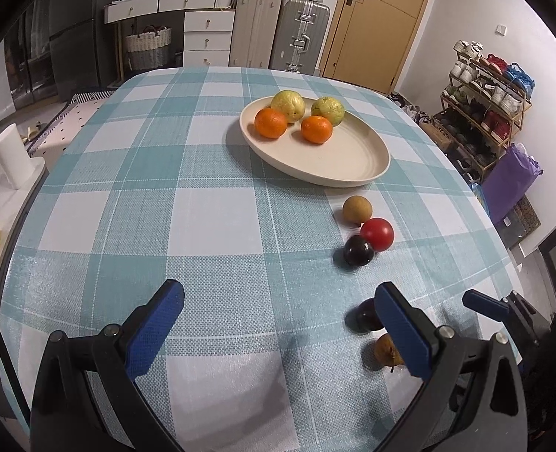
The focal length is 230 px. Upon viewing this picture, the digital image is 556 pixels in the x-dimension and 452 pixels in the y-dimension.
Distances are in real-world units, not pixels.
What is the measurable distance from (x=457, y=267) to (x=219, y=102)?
0.41 m

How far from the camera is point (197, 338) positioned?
13.0 centimetres

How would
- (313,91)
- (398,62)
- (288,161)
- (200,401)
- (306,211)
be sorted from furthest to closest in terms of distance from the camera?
1. (398,62)
2. (313,91)
3. (288,161)
4. (306,211)
5. (200,401)

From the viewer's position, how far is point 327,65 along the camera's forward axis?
1.78 m

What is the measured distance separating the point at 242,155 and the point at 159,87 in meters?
0.27

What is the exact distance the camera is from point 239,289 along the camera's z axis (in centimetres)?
15.7

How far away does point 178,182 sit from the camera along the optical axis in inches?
7.99

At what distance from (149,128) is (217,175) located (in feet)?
0.45

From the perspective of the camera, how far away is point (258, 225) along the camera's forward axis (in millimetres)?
192

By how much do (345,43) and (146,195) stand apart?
2327mm

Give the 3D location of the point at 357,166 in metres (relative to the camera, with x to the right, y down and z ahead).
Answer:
(0.099, -0.074, 0.267)

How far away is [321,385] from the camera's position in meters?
0.12

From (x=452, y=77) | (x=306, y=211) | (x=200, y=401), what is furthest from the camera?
(x=452, y=77)

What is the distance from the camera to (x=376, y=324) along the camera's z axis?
14.1 centimetres

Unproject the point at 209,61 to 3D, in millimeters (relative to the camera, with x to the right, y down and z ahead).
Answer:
(-488, -1155, 1261)

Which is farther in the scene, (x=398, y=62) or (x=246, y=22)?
(x=398, y=62)

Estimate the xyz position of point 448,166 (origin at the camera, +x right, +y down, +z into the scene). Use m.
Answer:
(0.344, -0.114, 0.356)

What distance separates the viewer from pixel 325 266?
181 millimetres

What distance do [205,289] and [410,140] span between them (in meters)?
0.44

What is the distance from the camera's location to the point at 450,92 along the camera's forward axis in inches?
43.89

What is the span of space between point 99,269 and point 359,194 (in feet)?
0.86

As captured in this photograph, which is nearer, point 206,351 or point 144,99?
point 206,351

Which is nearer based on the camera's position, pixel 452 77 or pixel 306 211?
pixel 306 211
